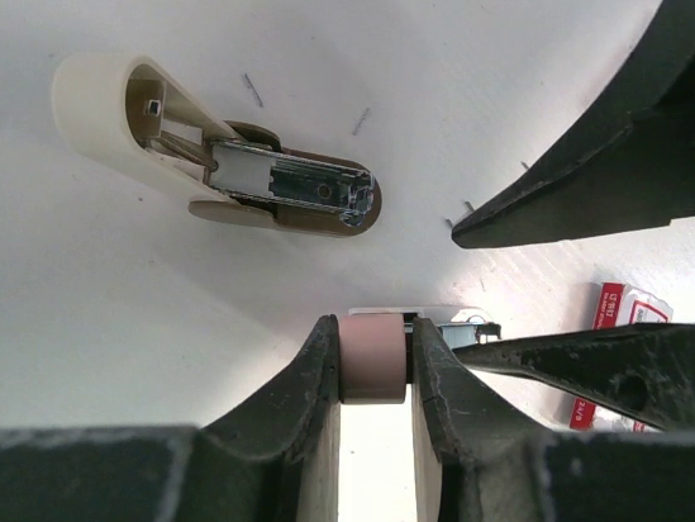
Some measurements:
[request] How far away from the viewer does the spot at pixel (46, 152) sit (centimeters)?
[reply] approximately 16.9 cm
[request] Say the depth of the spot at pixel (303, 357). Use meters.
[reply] approximately 0.112 m
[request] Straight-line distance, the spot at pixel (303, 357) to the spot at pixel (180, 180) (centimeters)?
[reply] approximately 5.8 cm
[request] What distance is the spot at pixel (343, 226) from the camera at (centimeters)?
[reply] approximately 19.2 cm
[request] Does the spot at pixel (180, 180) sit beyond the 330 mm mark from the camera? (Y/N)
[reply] N
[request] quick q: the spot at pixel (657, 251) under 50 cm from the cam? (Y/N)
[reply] Y
